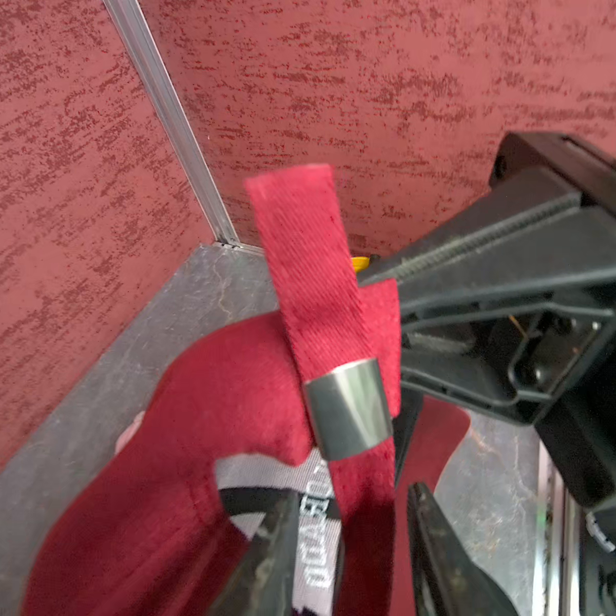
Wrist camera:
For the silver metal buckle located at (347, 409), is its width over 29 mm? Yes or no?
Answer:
no
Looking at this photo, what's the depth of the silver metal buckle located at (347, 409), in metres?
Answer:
0.079 m
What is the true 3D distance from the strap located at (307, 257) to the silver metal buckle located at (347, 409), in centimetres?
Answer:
3.3 cm
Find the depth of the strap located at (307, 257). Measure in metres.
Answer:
0.075 m
